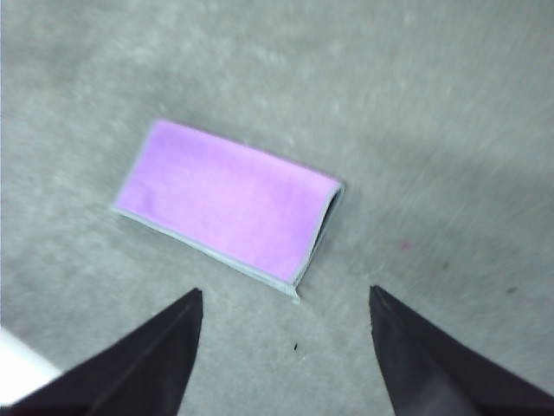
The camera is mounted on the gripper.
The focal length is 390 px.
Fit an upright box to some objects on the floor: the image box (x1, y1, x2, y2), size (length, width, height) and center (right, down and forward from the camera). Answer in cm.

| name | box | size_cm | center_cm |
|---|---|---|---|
| folded purple cloth | [114, 120, 344, 296] | [22.2, 11.7, 2.3] | [-5.6, -1.1, 40.5] |

